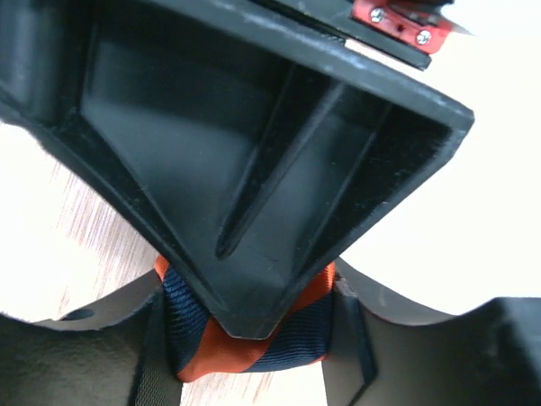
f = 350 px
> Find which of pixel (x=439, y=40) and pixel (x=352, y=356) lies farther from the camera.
In terms of distance to the camera, between pixel (x=439, y=40) and pixel (x=352, y=356) the larger belongs to pixel (x=352, y=356).
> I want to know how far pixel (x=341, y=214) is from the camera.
The camera is separated from pixel (x=341, y=214) by 7.8 cm.
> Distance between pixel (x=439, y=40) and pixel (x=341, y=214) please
The Euclidean distance from pixel (x=439, y=40) to pixel (x=341, y=214) measures 3.8 cm.
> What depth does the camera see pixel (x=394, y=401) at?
From where the picture was taken, pixel (x=394, y=401) is about 6.5 cm away.
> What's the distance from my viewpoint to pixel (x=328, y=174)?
Along the camera's viewing axis, pixel (x=328, y=174) is 7.5 cm out.
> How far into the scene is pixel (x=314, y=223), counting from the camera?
In camera coordinates, pixel (x=314, y=223) has a depth of 8.2 cm.
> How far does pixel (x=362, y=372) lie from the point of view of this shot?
The distance from the camera to pixel (x=362, y=372) comes out to 7.4 cm.
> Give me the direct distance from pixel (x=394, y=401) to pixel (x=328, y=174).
The straight-line distance between pixel (x=394, y=401) and pixel (x=328, y=174) is 4.5 cm.
